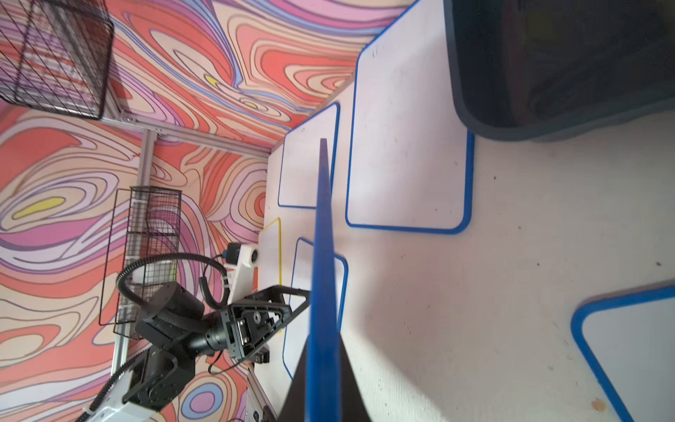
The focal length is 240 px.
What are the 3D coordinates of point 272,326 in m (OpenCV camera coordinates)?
(-0.069, 0.139, 0.306)

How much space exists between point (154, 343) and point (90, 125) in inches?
26.65

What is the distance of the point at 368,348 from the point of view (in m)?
0.35

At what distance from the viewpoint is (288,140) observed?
0.70m

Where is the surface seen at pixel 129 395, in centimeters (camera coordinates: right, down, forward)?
(-28.4, 24.9, 34.0)

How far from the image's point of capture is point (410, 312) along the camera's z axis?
299 mm

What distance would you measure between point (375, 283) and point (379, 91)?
0.940 ft

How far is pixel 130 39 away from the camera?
45.0cm

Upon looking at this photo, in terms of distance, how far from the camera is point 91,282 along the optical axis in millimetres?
646

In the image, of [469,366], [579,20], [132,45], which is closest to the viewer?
[579,20]

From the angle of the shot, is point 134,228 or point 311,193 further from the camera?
point 134,228

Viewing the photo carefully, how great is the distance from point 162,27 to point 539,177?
59.1 centimetres

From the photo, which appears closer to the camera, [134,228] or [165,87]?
[165,87]

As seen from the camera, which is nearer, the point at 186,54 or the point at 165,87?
the point at 186,54

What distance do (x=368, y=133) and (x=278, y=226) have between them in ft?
1.39

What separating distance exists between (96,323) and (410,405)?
2.671 feet

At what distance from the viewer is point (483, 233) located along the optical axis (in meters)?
0.23

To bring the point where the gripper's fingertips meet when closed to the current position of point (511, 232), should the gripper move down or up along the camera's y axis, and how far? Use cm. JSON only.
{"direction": "up", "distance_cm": 3.2}

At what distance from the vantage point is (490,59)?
22.3 cm

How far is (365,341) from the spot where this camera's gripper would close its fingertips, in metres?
0.30

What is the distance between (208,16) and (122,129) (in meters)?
0.53

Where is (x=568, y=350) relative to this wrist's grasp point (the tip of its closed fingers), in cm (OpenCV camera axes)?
(18.2, 4.7, 8.2)

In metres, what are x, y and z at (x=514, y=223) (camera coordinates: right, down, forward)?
(0.171, 0.011, 0.214)

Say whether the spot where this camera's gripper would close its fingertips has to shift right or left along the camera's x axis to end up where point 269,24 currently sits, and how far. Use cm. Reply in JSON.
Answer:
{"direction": "left", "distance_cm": 9.6}

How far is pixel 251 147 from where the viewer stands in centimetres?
87.7

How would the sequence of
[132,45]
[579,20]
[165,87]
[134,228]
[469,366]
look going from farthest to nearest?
[134,228] > [165,87] > [132,45] > [469,366] > [579,20]

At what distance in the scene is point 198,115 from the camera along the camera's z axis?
2.306ft
